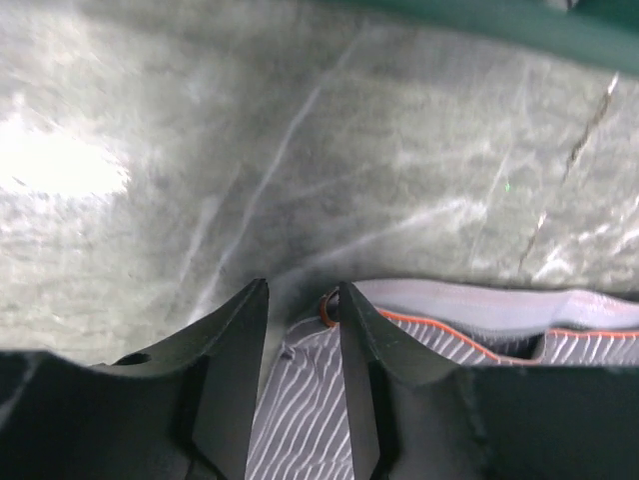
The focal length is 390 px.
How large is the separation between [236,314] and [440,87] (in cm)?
10.4

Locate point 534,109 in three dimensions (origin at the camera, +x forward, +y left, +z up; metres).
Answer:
(0.152, -0.085, 0.052)

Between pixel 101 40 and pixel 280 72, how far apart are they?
0.050 meters

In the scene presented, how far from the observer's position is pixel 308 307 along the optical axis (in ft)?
0.539

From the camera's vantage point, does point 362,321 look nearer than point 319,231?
Yes

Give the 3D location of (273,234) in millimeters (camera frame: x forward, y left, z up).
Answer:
(145, 17, 3)

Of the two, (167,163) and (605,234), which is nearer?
(167,163)

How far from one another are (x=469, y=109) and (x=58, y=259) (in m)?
0.153

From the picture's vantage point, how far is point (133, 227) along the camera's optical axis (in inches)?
5.11

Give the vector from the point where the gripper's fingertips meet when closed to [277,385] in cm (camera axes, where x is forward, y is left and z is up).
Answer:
(2.9, 1.3, -4.7)

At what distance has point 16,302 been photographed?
0.130 metres

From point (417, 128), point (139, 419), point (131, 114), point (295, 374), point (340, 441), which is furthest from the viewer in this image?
point (340, 441)

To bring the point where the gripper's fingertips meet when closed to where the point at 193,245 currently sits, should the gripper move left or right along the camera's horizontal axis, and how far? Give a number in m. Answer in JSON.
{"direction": "left", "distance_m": 0.038}

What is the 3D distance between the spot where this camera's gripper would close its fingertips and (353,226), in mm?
31

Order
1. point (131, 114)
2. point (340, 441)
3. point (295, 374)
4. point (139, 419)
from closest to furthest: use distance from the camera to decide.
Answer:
point (139, 419) < point (131, 114) < point (295, 374) < point (340, 441)

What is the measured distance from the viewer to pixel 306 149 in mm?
134

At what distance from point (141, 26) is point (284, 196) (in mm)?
66

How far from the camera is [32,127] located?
110 millimetres

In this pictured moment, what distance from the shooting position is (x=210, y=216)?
13.6cm

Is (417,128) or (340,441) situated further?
(340,441)

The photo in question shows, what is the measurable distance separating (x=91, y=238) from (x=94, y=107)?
42 mm

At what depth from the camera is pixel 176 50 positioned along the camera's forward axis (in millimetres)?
111

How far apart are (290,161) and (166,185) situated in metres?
0.042

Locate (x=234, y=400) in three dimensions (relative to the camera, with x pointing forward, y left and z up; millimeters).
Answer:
(95, 20, -38)

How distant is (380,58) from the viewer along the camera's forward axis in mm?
128

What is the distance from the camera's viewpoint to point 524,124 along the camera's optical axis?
0.505 feet

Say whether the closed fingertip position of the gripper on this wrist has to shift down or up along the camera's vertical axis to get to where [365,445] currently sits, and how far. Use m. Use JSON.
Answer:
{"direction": "down", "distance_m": 0.020}
